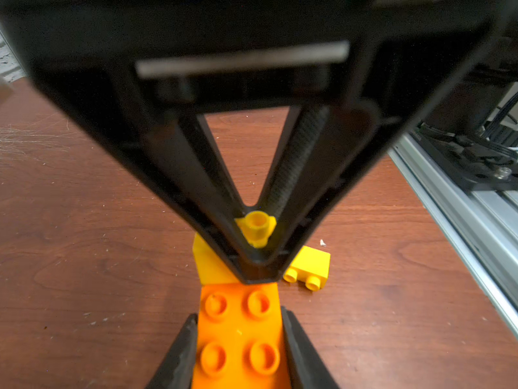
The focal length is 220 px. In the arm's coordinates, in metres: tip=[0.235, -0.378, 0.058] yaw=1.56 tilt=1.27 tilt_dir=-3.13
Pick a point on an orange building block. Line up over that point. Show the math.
Orange building block: pixel (241, 350)
Going straight down, the gripper lands at: (242, 324)
Error right in the picture ≈ 0.001 m
Error up in the picture ≈ -0.012 m
Picture right, in the arm's axes = (cos(yaw), sin(yaw)) = (cos(1.56), sin(1.56)) = (0.011, 1.000)
Picture up, in the arm's axes = (-sin(yaw), cos(yaw)) = (-1.000, 0.011)
Move = error right × picture right + error up × picture up = 0.001 × (0.011, 1.000) + (-0.012) × (-1.000, 0.011) = (0.012, 0.001) m
Target = tip + move = (0.235, -0.378) + (0.012, 0.001) = (0.247, -0.377) m
Distance to move = √(0.012² + 0.001²) = 0.012 m
Lined up before the move (within 0.02 m)? 0.012 < 0.02, so yes
